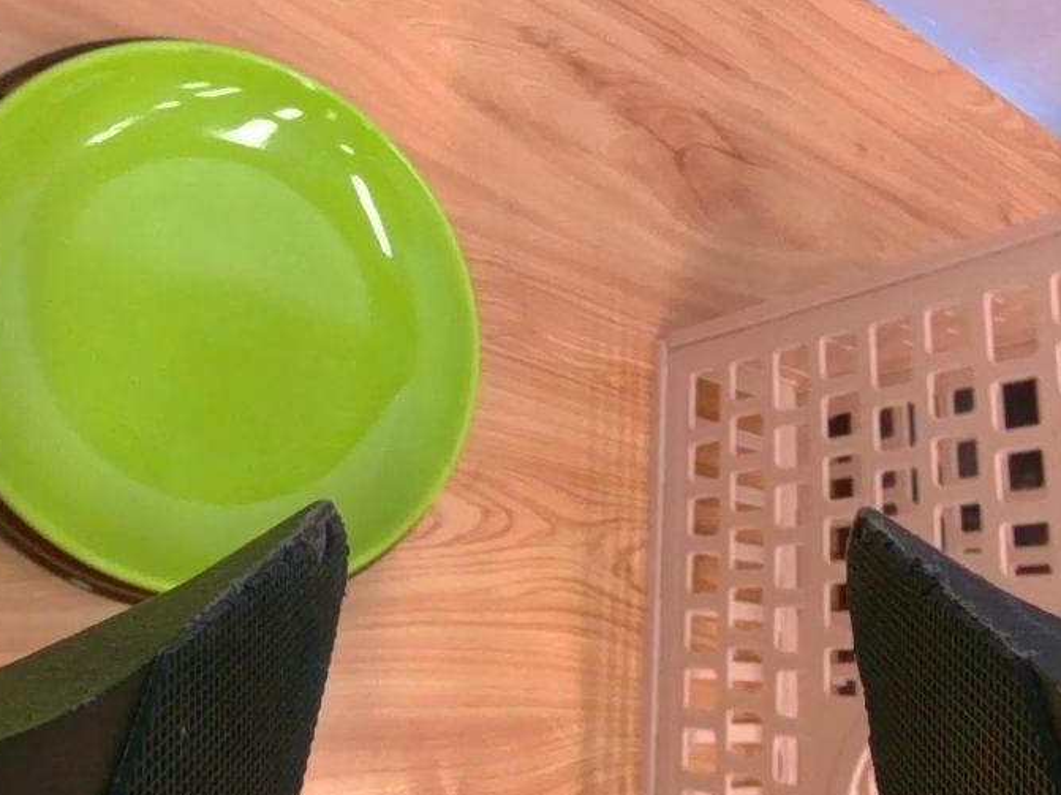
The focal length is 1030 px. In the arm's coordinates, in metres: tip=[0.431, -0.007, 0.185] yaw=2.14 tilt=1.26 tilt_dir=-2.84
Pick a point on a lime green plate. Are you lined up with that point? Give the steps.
Lime green plate: at (190, 296)
Going straight down, the gripper lands at: (192, 607)
Error right in the image ≈ -0.015 m
Error up in the image ≈ 0.083 m
Image right, in the arm's axes = (cos(yaw), sin(yaw)) = (cos(2.14), sin(2.14)) = (-0.539, 0.842)
Image up, in the arm's axes = (-sin(yaw), cos(yaw)) = (-0.842, -0.539)
Move = error right · image right + error up · image up = -0.015 · (-0.539, 0.842) + 0.083 · (-0.842, -0.539) = (-0.062, -0.057) m
Goal = tip + move = (0.431, -0.007) + (-0.062, -0.057) = (0.369, -0.064) m
Distance to move = √((-0.062)² + (-0.057)²) = 0.084 m
Lined up (within 0.02 m)? 0.084 ≥ 0.02, so no
